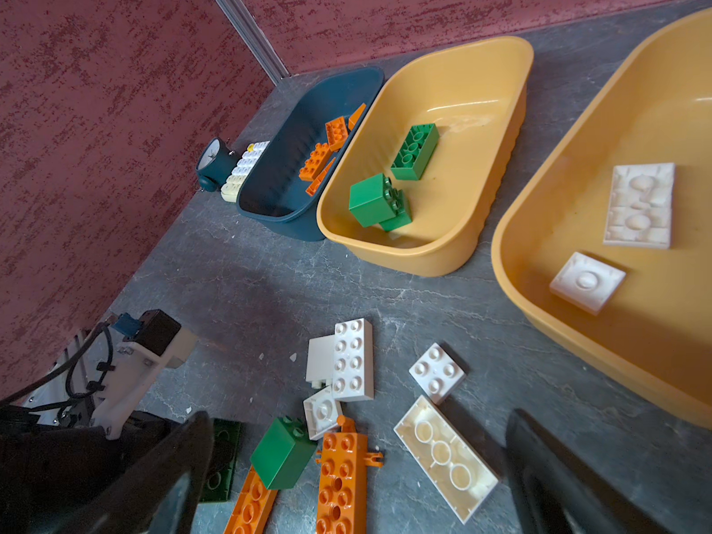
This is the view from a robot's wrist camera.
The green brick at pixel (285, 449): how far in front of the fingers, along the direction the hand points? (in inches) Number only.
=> 3.6
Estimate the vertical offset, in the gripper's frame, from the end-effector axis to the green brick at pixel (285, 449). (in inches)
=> 5.9 down
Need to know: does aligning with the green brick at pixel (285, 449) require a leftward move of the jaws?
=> Yes.
